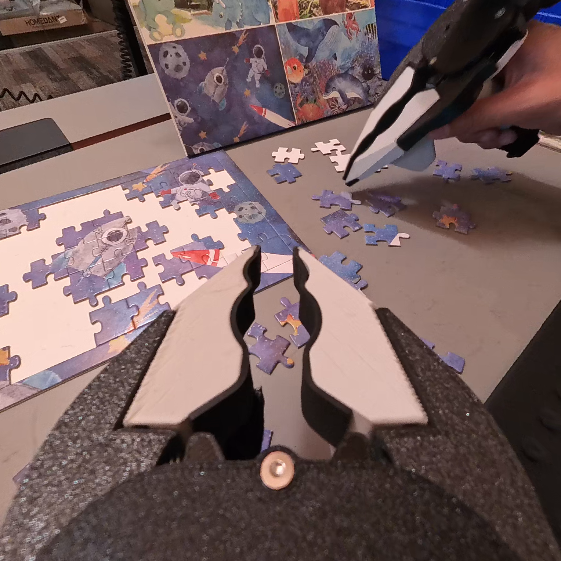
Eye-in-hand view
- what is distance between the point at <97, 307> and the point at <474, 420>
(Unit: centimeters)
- 24.5 centimeters
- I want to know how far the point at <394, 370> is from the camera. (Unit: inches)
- 2.9 inches
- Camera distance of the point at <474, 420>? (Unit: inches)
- 2.5 inches
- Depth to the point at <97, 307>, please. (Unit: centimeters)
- 22.8 centimeters
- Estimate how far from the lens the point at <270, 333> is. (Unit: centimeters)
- 21.4 centimeters
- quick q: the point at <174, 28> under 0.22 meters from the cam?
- No
